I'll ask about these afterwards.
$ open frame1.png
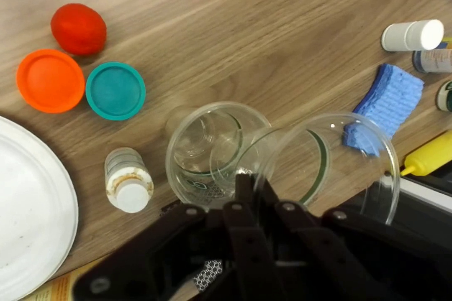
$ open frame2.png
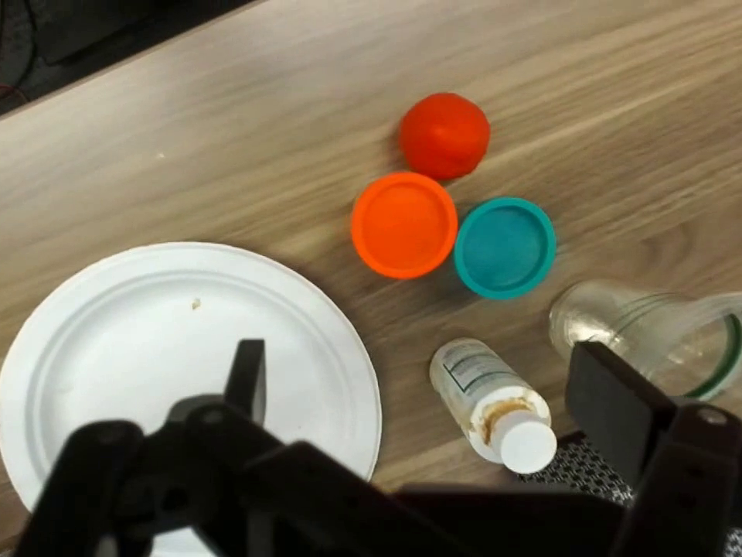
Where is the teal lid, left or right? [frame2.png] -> right
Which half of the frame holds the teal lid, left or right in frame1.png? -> left
